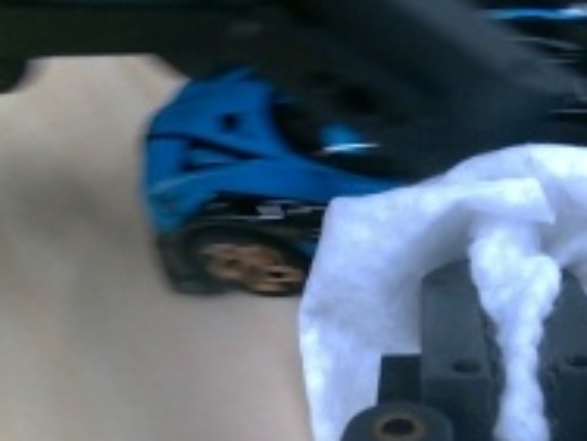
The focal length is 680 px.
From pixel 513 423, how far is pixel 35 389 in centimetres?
10.3

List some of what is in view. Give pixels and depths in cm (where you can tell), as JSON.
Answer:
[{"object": "wipe", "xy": [554, 239], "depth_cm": 8.1}, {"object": "car", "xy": [585, 104]}]

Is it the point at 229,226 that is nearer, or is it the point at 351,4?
the point at 351,4

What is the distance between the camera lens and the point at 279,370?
0.12 metres

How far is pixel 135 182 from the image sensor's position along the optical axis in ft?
0.55

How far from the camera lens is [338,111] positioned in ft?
0.31

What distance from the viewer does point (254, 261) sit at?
0.13 m

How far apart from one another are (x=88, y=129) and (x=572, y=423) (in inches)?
5.93

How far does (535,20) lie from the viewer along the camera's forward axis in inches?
4.30

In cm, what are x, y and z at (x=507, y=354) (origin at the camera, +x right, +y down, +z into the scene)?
(2.4, 1.5, 7.3)

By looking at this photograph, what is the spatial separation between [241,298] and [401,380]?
0.07 metres

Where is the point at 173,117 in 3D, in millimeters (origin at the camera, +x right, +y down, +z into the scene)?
(-23, -20, 147)

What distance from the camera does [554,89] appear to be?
3.30 inches

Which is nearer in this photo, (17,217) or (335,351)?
(335,351)

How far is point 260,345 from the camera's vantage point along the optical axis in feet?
0.42

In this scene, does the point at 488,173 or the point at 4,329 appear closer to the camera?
the point at 488,173

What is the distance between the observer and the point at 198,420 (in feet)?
0.41
